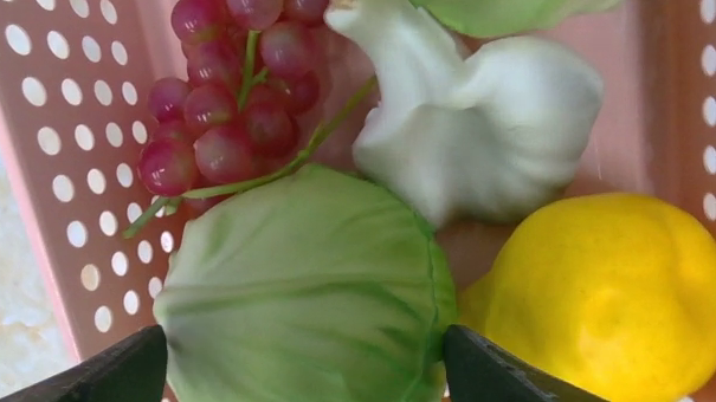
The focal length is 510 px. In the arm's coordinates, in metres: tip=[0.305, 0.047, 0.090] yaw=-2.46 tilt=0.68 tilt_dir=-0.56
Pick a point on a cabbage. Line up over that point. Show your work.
Cabbage: at (305, 308)
Where the gripper would land: (305, 334)
Offset right in the picture: about 0.003 m
Offset up in the picture: about 0.012 m
Picture right, in the arm's axes = (cos(yaw), sin(yaw)) = (cos(-2.46), sin(-2.46)) = (-0.777, -0.630)
Picture up, in the arm's axes = (-sin(yaw), cos(yaw)) = (0.630, -0.777)
Move = offset right * picture right + offset up * picture up = 0.003 * (-0.777, -0.630) + 0.012 * (0.630, -0.777) = (0.005, -0.011) m
Goal = tip + move = (0.305, 0.047) + (0.005, -0.011) = (0.310, 0.036) m
Distance to move = sqrt(0.005^2 + (-0.011)^2) = 0.012 m
Lined up already (within 0.02 m)? 0.012 < 0.02, so yes
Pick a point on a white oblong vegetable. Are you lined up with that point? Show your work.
White oblong vegetable: at (473, 138)
Where the gripper would land: (305, 334)
Offset right in the picture: about 0.045 m
Offset up in the picture: about 0.056 m
Picture right, in the arm's axes = (cos(yaw), sin(yaw)) = (cos(-2.46), sin(-2.46)) = (-0.777, -0.630)
Picture up, in the arm's axes = (-sin(yaw), cos(yaw)) = (0.630, -0.777)
Move = offset right * picture right + offset up * picture up = 0.045 * (-0.777, -0.630) + 0.056 * (0.630, -0.777) = (0.000, -0.072) m
Goal = tip + move = (0.305, 0.047) + (0.000, -0.072) = (0.305, -0.025) m
Distance to move = sqrt(0.000^2 + (-0.072)^2) = 0.072 m
Lined up (within 0.02 m)? 0.072 >= 0.02, so no
